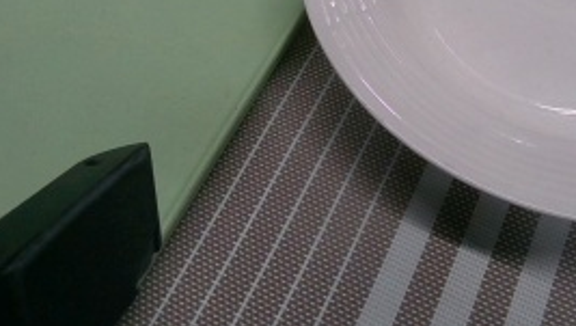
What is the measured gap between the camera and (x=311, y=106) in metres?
0.19

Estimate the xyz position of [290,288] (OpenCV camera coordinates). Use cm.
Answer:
(0.1, 4.4, 17.0)

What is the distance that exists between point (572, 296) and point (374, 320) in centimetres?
7.0

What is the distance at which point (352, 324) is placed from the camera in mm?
164

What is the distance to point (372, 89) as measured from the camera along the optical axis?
154 millimetres

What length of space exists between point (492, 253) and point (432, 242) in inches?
0.87

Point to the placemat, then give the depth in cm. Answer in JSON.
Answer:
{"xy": [374, 281], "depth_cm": 16.7}

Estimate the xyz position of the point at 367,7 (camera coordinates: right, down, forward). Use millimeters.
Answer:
(30, -58, 168)

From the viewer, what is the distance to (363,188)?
17.8 centimetres

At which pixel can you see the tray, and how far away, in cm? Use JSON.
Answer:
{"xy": [50, 9], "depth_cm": 22.1}

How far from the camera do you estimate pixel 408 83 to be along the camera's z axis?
15.6 cm

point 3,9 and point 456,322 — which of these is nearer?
point 456,322

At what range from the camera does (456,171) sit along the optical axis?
0.459ft

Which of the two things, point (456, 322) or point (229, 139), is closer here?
point (456, 322)

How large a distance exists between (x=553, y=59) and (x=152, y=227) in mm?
165

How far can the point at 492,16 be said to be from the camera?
18.4 cm

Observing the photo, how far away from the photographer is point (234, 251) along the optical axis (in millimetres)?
176

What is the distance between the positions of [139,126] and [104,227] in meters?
0.13

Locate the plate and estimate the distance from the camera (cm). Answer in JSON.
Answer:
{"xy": [557, 9], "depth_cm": 18.2}
